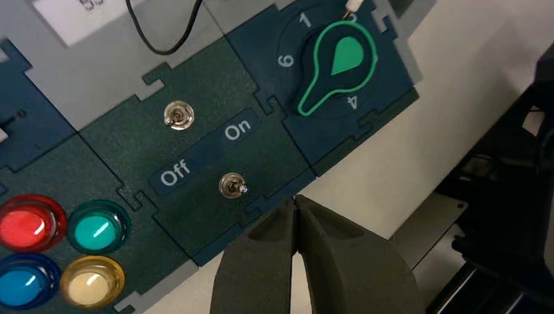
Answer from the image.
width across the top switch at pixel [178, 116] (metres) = 0.019
